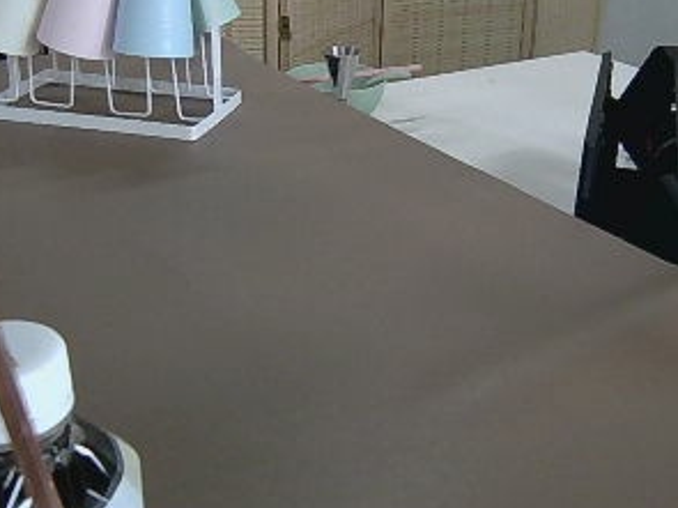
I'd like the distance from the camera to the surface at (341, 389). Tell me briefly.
Estimated at 63.2 centimetres.
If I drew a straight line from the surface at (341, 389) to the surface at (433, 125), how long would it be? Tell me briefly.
Best guess: 79.1 centimetres.
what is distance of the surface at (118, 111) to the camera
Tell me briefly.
Approximately 106.8 centimetres.
